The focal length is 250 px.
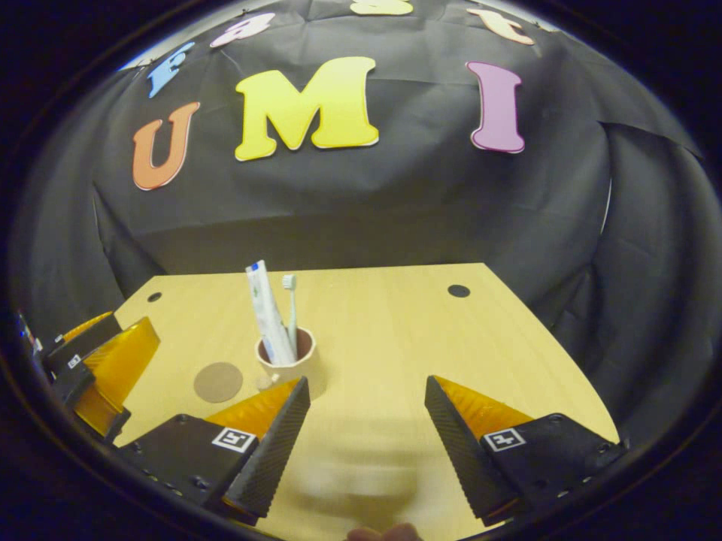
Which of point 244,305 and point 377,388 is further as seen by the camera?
point 244,305

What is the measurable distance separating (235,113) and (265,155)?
175mm

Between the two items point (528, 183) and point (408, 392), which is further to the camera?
point (528, 183)

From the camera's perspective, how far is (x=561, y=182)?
1.433 ft

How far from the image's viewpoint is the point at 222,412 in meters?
0.086

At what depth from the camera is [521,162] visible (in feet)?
1.428

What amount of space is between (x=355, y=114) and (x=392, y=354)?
0.542m

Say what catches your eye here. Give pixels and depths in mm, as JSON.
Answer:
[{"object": "toothpaste", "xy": [267, 315], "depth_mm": 266}, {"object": "cup", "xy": [297, 364], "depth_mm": 236}, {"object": "booth wall", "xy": [368, 195], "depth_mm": 514}, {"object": "worktop", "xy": [383, 338], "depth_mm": 404}, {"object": "coaster", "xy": [218, 381], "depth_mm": 295}]

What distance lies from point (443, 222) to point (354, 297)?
29.7 cm

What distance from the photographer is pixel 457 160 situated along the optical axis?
454 mm

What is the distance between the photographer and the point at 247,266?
63.1 cm

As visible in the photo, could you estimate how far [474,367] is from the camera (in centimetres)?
31.8

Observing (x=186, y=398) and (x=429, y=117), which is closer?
(x=186, y=398)

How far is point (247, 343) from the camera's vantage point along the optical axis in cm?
38.6

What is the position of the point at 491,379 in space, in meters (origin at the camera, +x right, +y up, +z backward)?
(0.197, -0.186, -0.291)

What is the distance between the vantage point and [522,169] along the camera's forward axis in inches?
17.55

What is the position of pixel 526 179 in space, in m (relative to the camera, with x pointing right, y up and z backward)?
(0.413, 0.264, -0.459)

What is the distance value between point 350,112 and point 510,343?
61.2 centimetres
